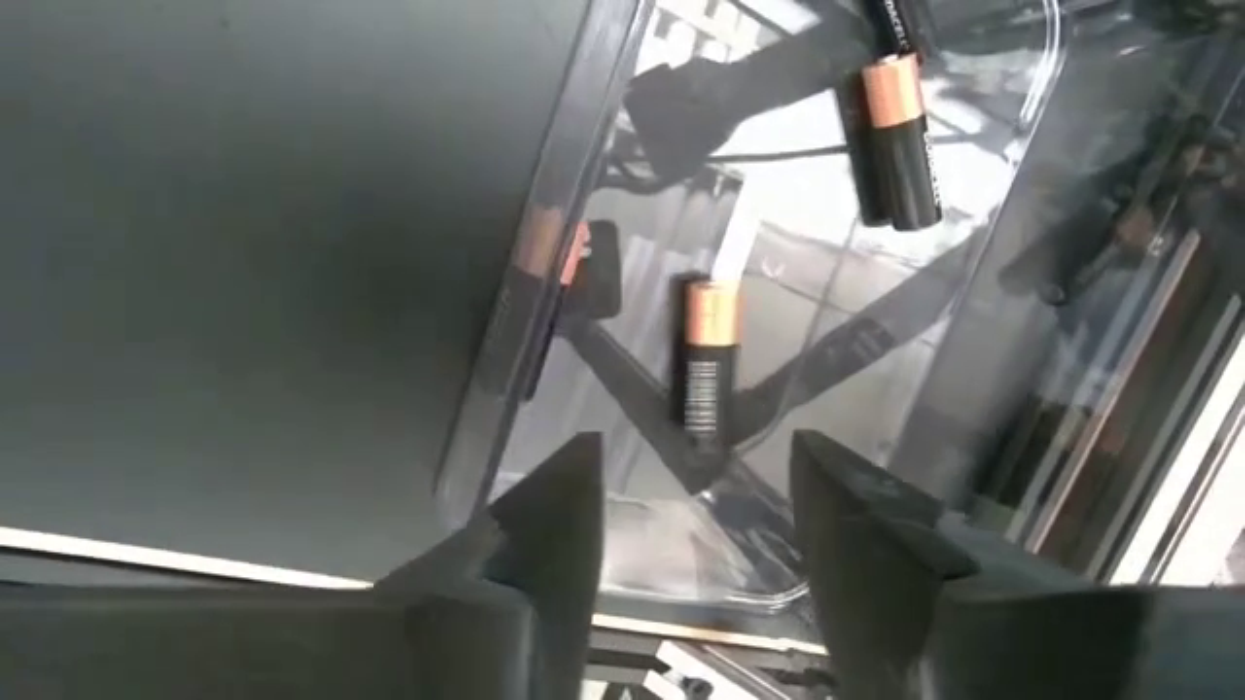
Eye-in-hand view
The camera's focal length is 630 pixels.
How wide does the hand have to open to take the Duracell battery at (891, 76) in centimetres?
1.5 centimetres
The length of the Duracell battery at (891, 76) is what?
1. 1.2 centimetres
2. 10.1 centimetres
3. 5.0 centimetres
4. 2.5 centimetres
3
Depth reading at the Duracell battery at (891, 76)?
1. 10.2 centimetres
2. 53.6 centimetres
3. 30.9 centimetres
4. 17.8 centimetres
4
